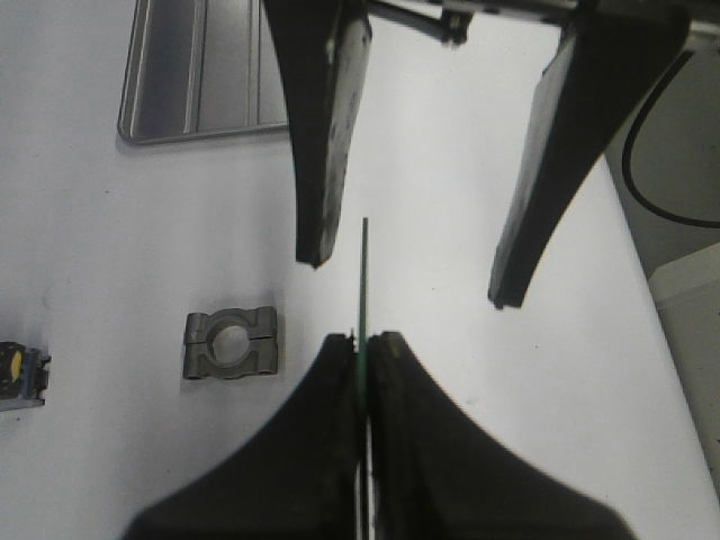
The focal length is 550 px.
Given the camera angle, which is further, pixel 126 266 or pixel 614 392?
pixel 126 266

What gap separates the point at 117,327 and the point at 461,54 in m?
0.297

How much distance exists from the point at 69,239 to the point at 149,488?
0.165 m

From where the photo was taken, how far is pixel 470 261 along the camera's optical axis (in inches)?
13.21

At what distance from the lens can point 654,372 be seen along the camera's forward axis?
0.302 metres

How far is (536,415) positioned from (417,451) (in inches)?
9.87

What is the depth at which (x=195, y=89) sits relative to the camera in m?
0.406

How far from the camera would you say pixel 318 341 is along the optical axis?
0.320 meters

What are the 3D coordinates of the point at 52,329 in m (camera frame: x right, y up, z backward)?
(-0.182, -0.048, -0.330)

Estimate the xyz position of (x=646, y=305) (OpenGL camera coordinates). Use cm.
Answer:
(16.2, -3.3, -31.8)

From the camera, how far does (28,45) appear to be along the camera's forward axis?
0.433m

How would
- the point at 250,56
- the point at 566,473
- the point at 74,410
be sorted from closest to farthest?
the point at 566,473, the point at 74,410, the point at 250,56

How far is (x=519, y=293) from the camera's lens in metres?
0.142

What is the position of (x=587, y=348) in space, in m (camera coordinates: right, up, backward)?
(0.126, -0.056, -0.310)

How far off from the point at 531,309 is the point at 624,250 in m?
0.070

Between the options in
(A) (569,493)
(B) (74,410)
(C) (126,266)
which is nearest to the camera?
(A) (569,493)

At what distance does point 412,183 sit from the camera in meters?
0.361

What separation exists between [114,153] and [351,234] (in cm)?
17.7

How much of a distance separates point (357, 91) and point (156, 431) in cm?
23.5

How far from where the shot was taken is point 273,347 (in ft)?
1.023

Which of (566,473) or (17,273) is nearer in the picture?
(566,473)

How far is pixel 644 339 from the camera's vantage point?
31.0cm

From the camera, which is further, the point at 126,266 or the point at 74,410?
the point at 126,266
